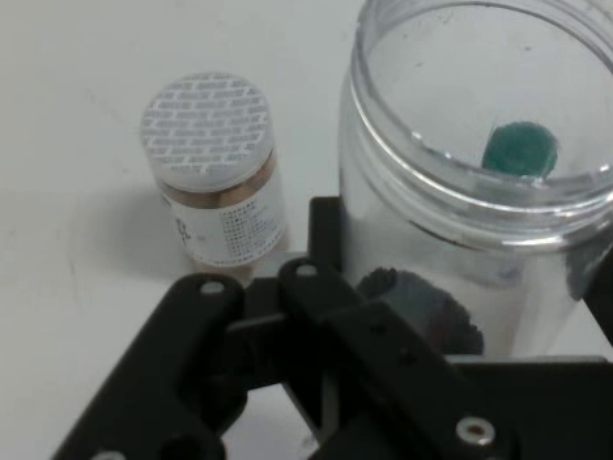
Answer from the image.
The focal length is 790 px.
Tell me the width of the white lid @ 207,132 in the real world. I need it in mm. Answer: About 61 mm across.
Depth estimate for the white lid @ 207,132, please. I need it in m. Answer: 0.38 m, roughly.
